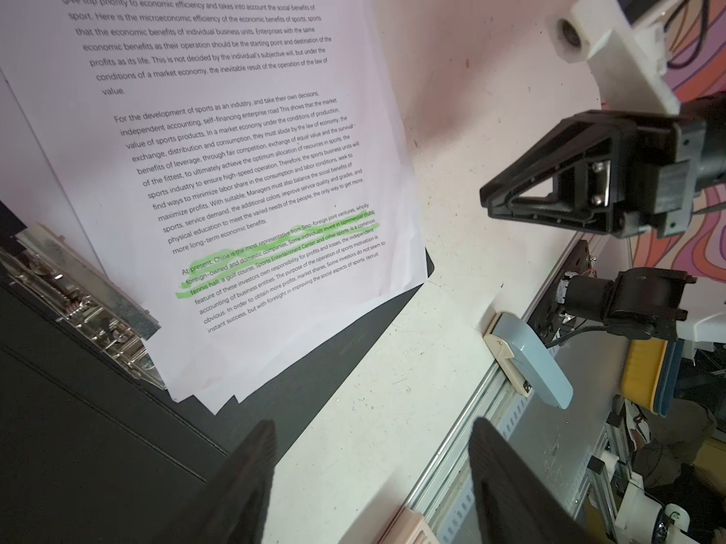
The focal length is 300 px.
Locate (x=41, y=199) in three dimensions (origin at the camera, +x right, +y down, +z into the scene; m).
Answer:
(-0.160, -0.034, 0.153)

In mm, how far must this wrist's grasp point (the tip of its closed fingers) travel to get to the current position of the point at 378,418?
230

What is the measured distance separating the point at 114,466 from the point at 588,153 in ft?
1.127

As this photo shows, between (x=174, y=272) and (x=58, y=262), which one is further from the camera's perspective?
(x=174, y=272)

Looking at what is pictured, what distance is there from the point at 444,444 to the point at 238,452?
0.360m

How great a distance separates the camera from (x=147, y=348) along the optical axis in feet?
0.613

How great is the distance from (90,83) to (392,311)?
0.253 meters

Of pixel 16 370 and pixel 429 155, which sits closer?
pixel 16 370

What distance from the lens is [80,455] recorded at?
17.5 cm

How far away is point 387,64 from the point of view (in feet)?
0.847

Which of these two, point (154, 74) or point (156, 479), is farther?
point (156, 479)

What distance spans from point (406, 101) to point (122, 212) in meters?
0.233

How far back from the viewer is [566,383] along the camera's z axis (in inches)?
15.76

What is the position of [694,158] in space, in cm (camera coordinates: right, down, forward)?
(18.2, -5.8, 16.3)

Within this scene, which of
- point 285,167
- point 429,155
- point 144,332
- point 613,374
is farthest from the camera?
point 613,374

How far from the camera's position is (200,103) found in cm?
18.5

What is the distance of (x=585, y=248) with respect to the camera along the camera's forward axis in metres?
0.520

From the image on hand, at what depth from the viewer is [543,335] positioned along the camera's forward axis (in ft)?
1.523

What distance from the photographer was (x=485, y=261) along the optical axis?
37.6 centimetres

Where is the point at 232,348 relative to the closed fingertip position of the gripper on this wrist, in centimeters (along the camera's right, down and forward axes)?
(-9.1, 0.0, 12.0)

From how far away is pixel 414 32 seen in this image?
0.887 ft

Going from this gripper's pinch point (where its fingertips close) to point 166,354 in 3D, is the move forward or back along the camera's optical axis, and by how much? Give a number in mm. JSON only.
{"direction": "forward", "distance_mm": 98}

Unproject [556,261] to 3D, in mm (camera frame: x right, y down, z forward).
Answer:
(315, -16, 488)

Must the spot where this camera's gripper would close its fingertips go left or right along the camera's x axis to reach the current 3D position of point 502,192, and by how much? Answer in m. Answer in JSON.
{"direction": "right", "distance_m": 0.099}

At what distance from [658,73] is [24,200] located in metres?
0.344

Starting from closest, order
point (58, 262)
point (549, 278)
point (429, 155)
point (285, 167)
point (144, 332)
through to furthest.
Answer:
point (58, 262) < point (144, 332) < point (285, 167) < point (429, 155) < point (549, 278)

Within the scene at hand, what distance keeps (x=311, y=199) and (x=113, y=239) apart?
123mm
